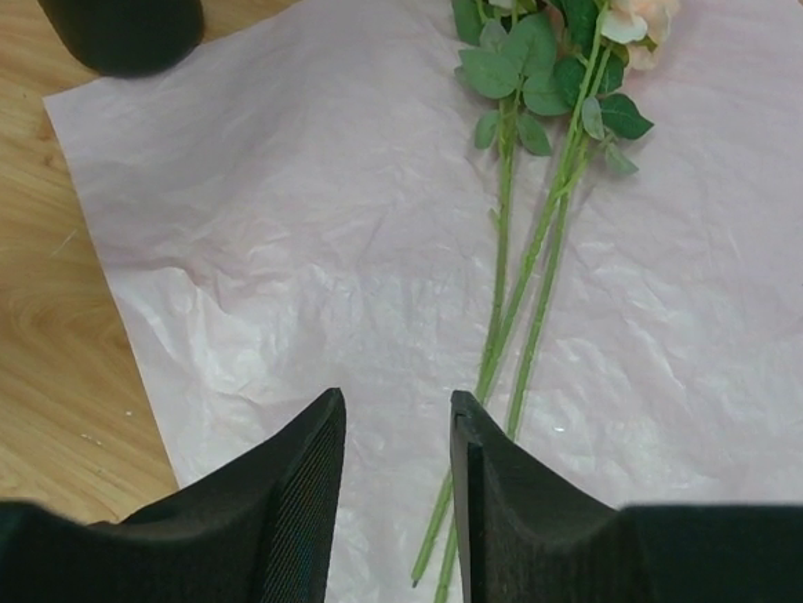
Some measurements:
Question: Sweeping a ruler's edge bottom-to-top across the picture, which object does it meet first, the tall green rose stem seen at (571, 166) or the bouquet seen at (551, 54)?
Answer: the tall green rose stem

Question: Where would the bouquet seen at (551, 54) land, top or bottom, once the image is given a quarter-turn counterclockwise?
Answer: top

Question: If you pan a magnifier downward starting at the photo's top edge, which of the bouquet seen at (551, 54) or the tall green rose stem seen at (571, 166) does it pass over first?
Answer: the bouquet

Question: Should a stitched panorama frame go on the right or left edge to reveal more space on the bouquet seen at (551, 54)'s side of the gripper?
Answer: right

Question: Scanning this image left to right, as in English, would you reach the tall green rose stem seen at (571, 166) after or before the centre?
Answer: after

